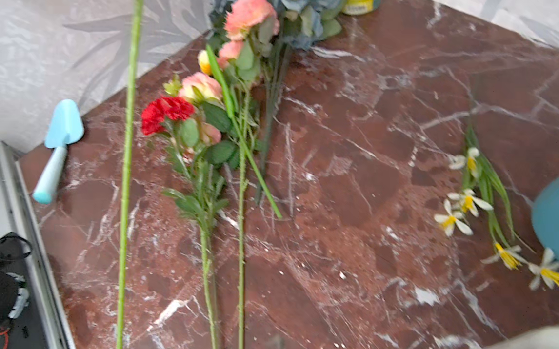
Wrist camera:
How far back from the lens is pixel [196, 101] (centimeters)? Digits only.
47.5
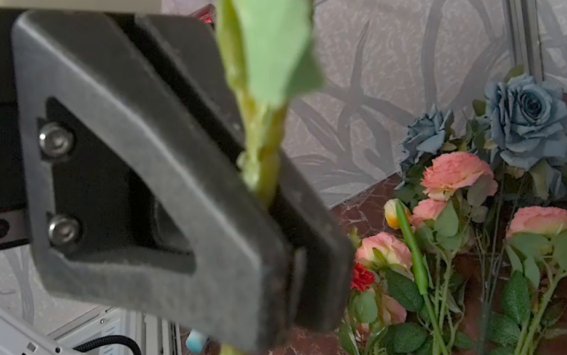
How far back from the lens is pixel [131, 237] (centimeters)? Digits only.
10.3
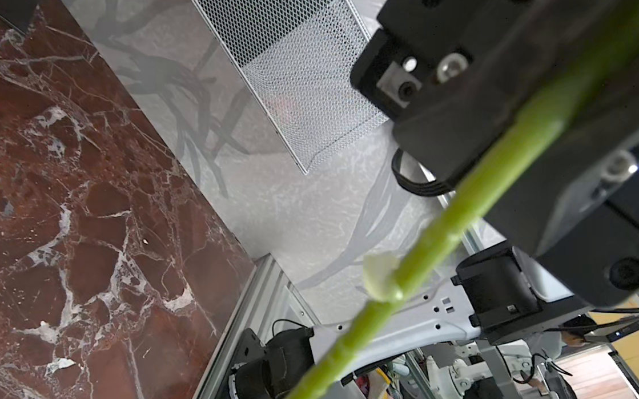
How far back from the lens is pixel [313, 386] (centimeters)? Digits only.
7.5
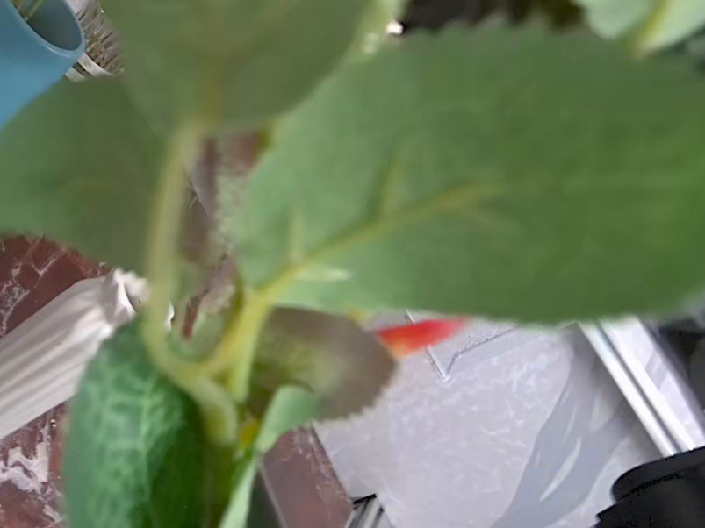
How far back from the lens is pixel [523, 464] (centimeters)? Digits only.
90.3
